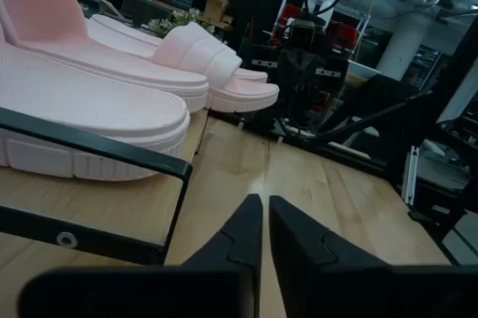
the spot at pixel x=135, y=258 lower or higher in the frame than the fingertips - lower
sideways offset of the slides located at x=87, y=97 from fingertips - left 90 millimeters
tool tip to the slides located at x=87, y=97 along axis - 55 millimeters
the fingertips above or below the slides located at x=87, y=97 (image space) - below
